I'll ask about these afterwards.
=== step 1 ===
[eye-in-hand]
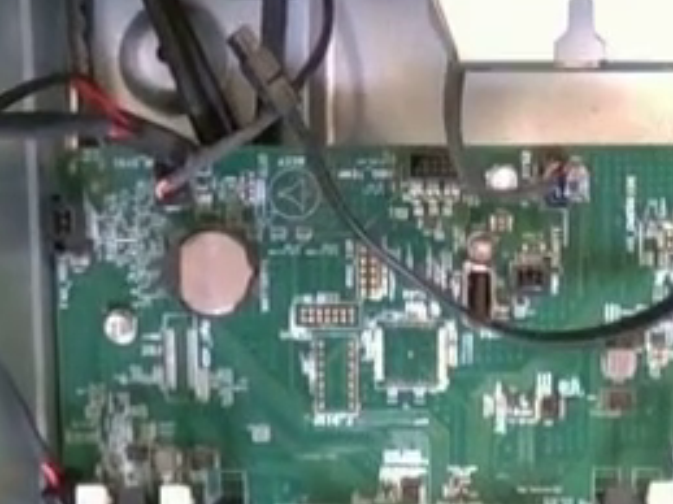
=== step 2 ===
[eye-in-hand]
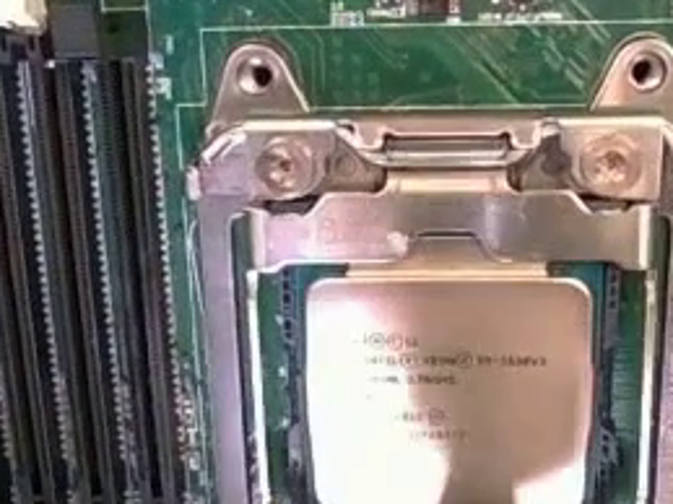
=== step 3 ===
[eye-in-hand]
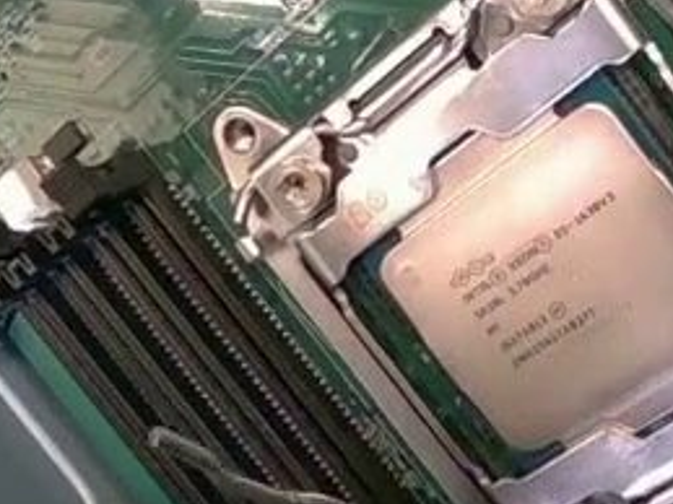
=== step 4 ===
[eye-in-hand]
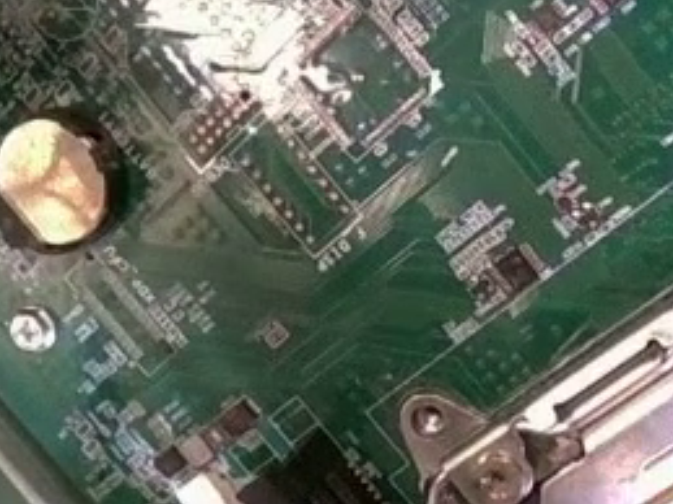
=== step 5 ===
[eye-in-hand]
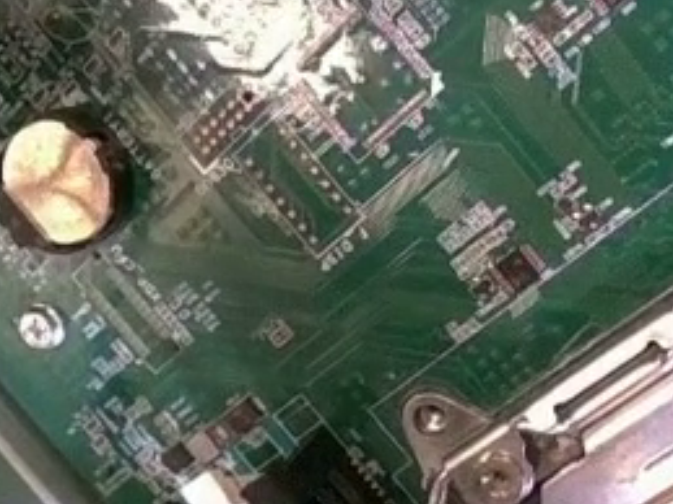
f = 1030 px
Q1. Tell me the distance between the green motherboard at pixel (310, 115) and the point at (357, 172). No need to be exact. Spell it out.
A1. eleven millimetres

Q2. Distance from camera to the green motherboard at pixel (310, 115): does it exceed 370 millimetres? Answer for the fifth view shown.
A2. no

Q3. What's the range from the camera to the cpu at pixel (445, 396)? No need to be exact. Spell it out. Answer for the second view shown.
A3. one hundred fifty-three millimetres

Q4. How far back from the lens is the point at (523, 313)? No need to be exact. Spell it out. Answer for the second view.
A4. one hundred forty-nine millimetres

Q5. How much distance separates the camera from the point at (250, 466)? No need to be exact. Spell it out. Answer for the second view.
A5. one hundred sixty-five millimetres

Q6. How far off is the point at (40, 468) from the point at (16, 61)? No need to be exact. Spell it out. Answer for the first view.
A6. ninety-eight millimetres

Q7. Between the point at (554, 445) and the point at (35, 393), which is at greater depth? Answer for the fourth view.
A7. the point at (35, 393)

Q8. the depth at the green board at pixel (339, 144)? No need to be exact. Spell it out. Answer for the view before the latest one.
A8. one hundred fifty-three millimetres

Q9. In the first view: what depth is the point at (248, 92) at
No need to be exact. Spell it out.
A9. two hundred seventy-two millimetres

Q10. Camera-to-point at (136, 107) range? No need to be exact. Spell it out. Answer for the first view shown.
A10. two hundred seventy-four millimetres

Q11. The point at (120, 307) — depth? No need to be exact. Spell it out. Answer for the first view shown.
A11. two hundred sixty millimetres

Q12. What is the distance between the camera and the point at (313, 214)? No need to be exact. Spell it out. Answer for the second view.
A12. one hundred fifty-one millimetres

